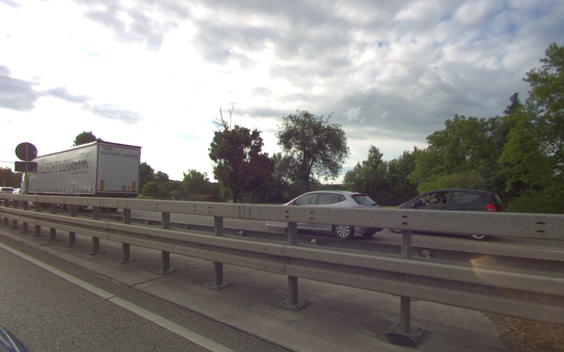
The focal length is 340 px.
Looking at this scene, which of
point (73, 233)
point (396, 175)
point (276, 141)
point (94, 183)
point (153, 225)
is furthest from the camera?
point (396, 175)

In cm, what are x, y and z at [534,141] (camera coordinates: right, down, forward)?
(1117, -147, 1492)

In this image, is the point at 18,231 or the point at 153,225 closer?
the point at 18,231

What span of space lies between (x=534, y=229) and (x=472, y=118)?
160 feet

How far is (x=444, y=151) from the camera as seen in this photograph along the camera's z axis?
48.8 m

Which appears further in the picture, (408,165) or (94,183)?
(408,165)

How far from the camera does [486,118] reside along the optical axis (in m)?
45.3

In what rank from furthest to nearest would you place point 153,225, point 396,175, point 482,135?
point 396,175
point 482,135
point 153,225

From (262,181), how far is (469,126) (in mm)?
32122

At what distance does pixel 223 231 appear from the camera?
11.2 m

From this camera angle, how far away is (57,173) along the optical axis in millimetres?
23244

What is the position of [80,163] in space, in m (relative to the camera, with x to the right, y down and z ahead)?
(-12.14, -0.71, 20.41)

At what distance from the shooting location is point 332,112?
892 inches

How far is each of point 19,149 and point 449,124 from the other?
49.9 metres

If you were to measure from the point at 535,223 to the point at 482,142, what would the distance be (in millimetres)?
51664

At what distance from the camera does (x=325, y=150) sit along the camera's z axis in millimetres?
22243

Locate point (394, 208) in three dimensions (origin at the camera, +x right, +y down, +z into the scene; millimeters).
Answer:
(1044, 291, 3118)

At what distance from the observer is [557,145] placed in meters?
15.9

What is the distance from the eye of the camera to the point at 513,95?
22.7 metres

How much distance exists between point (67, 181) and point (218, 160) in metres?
10.3

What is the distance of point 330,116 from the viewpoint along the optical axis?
22.7 meters

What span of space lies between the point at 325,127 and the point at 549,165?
1209 cm

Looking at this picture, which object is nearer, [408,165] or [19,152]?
[19,152]
